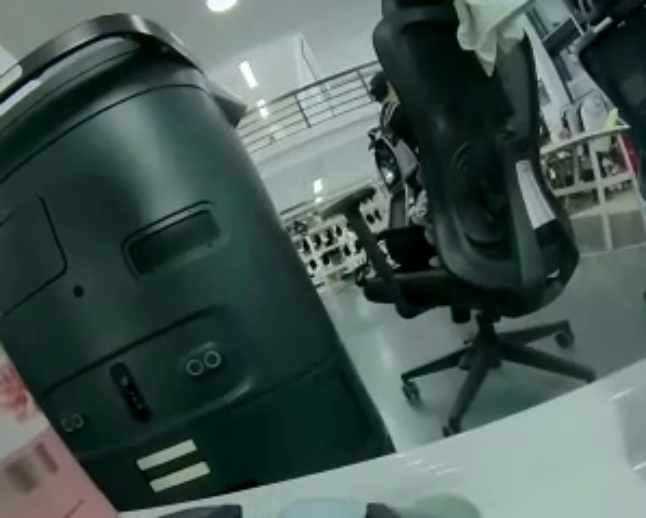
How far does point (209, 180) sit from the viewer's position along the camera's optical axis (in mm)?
413

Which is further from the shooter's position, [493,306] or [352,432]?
[493,306]

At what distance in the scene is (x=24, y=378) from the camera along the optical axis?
0.351m

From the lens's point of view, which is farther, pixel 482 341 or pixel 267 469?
pixel 482 341

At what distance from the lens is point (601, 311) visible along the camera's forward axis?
45.61 inches

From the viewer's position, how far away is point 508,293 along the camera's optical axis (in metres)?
0.695

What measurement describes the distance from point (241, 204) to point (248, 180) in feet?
0.155

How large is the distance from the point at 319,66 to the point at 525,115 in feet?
19.266

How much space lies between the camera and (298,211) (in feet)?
20.012

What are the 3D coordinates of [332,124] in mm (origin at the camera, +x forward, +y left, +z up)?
(5871, -187, 2389)

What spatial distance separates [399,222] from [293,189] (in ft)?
16.547

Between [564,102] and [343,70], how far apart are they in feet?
12.258

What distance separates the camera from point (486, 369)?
855 mm

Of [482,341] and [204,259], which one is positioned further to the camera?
[482,341]

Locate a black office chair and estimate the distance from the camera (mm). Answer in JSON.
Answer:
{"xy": [471, 183], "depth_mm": 727}

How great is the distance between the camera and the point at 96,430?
35.3 cm

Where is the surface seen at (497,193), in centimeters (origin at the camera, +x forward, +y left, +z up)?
(72.5, -39.4, 16.0)

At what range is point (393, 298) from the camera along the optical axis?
90.0cm
